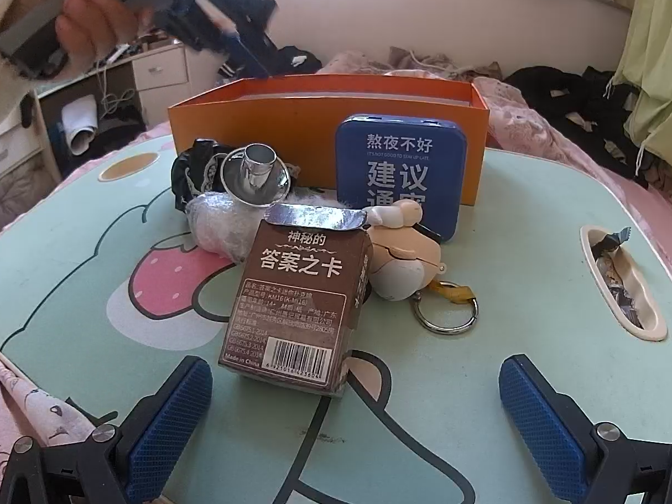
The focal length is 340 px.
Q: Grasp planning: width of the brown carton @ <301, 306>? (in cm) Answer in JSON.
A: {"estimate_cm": 4.5}
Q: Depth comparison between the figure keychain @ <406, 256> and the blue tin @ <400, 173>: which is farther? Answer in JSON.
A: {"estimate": "blue tin"}
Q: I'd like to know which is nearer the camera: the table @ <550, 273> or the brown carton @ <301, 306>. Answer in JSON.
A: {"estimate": "brown carton"}
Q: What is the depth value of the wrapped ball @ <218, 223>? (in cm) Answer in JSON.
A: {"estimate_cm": 16.7}
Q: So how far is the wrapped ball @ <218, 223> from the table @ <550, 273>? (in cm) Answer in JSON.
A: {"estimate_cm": 18.3}
